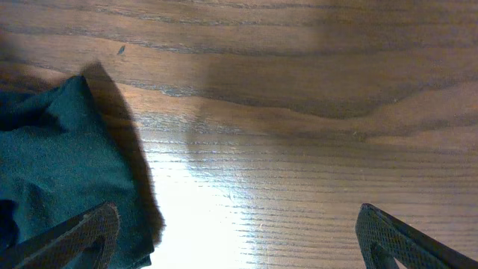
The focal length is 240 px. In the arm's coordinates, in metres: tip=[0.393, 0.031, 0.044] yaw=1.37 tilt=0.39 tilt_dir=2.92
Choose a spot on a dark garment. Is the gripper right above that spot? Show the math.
Dark garment: at (65, 172)
Spot straight below the gripper: (236, 186)
Offset right in the image ≈ -0.104 m
Offset up in the image ≈ 0.009 m
Image right, in the arm's axes = (cos(yaw), sin(yaw)) = (cos(1.37), sin(1.37)) = (0.199, 0.980)
Image up, in the arm's axes = (-sin(yaw), cos(yaw)) = (-0.980, 0.199)
Move = offset right × image right + offset up × image up = -0.104 × (0.199, 0.980) + 0.009 × (-0.980, 0.199) = (-0.030, -0.100) m
Goal = tip + move = (0.393, 0.031) + (-0.030, -0.100) = (0.363, -0.069) m
Distance to move = √((-0.030)² + (-0.100)²) = 0.104 m
Lined up (within 0.02 m)? 0.104 ≥ 0.02, so no
